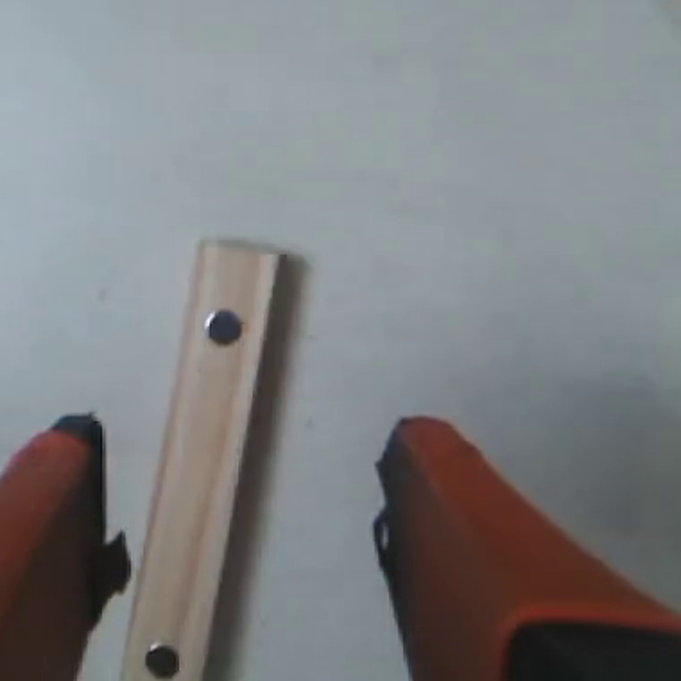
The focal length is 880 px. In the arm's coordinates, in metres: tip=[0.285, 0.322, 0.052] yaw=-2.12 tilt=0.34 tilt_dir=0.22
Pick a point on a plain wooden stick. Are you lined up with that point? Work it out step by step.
Plain wooden stick: pixel (172, 615)
Spot straight below the gripper: (321, 371)
Offset right in the picture ≈ -0.028 m
Offset up in the picture ≈ -0.051 m
Picture right, in the arm's axes = (cos(yaw), sin(yaw)) = (cos(-2.12), sin(-2.12)) = (-0.522, -0.853)
Picture up, in the arm's axes = (-sin(yaw), cos(yaw)) = (0.853, -0.522)
Move = offset right * picture right + offset up * picture up = -0.028 * (-0.522, -0.853) + (-0.051) * (0.853, -0.522) = (-0.029, 0.051) m
New position = tip + move = (0.285, 0.322) + (-0.029, 0.051) = (0.256, 0.373) m
Length of the move = sqrt((-0.029)^2 + 0.051^2) = 0.059 m
Lined up (within 0.02 m)? 0.059 >= 0.02, so no
